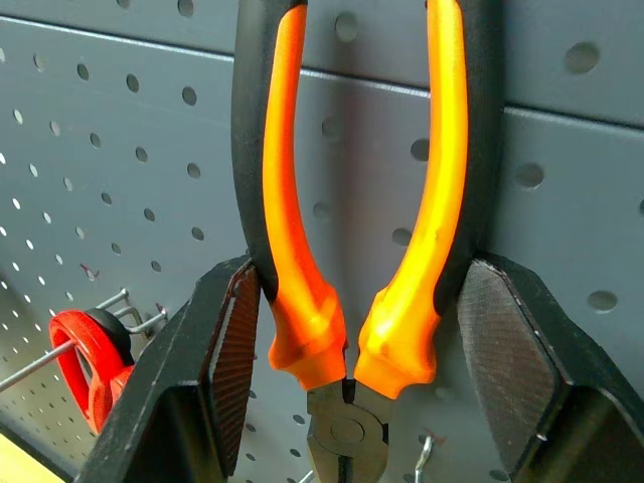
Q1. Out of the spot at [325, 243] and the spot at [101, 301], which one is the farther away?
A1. It would be the spot at [101, 301].

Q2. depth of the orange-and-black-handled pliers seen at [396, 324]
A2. The depth is 8.5 cm.

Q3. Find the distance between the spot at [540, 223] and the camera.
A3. It's about 8.9 cm away.

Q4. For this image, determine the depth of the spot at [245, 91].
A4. Roughly 7.4 cm from the viewpoint.

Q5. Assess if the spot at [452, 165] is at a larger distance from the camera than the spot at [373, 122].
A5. no

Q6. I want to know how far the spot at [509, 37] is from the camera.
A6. Close to 7.6 cm.

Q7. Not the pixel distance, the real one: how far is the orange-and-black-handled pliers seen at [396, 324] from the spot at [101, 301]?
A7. Looks like 16.4 cm.

